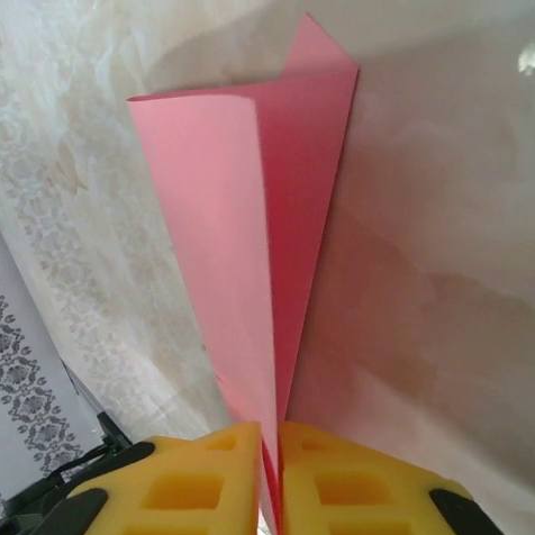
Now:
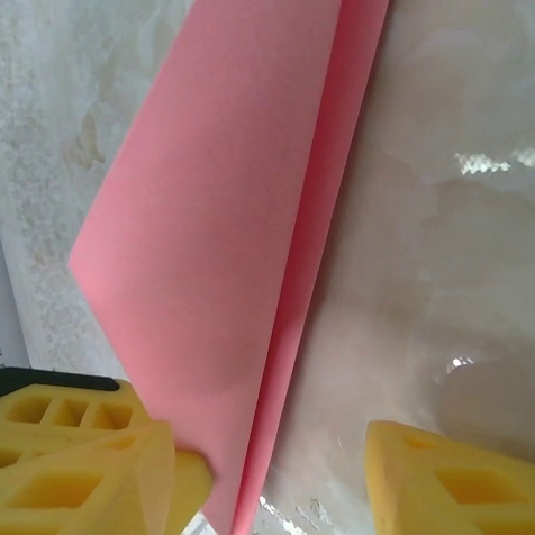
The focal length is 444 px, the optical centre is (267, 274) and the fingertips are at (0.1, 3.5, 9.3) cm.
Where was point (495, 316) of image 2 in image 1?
[506, 406]
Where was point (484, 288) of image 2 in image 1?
[491, 381]
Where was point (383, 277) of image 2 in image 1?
[387, 350]
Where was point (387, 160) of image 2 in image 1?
[377, 240]
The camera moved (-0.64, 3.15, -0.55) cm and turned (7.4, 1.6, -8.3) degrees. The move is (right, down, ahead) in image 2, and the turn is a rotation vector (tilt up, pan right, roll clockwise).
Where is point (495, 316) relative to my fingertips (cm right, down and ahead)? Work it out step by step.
In image 1: (506, 406)
Lens distortion: small
Corrected for the turn = (506, 406) rotated by (-7.4, -1.6, 8.3) degrees = (476, 503)
Shift in y = 503 - 316 = 187 px
Pixels from centre = 503 - 274 = 229 px
Depth = (focal length * move down - pixels from centre * move ahead) / shift = (444 * 3.15 - 229 * (-0.55)) / 187 = (1398.6 - (-125.95)) / 187 = 1524.55 / 187 = 8.2 cm
Right of the camera = (x - centre x) * depth / focal length = (495 - 267) * 8.2 / 444 = 4.2 cm
Down from the camera = (y - centre y) * depth / focal length = (316 - 274) * 8.2 / 444 = 0.8 cm
Offset = (right, down, depth) - fingertips = (4.2, 0.8, 8.2) - (0.1, 3.5, 9.3) = (4.1, -2.7, -1.1) cm
Would closing now pinch that exact spot? no
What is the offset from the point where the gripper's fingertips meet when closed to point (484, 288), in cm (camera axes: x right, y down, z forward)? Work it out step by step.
In image 1: (491, 381)
Lens distortion: small
Corrected for the turn = (491, 381) rotated by (-7.4, -1.6, 8.3) degrees = (463, 474)
Shift in y = 474 - 288 = 186 px
Pixels from centre = 474 - 274 = 200 px
Depth = (focal length * move down - pixels from centre * move ahead) / shift = (444 * 3.15 - 200 * (-0.55)) / 186 = (1398.6 - (-110)) / 186 = 1508.6 / 186 = 8.1 cm
Right of the camera = (x - centre x) * depth / focal length = (484 - 267) * 8.1 / 444 = 4.0 cm
Down from the camera = (y - centre y) * depth / focal length = (288 - 274) * 8.1 / 444 = 0.3 cm
Offset = (right, down, depth) - fingertips = (4.0, 0.3, 8.1) - (0.1, 3.5, 9.3) = (3.9, -3.2, -1.2) cm
Would closing now pinch that exact spot? no
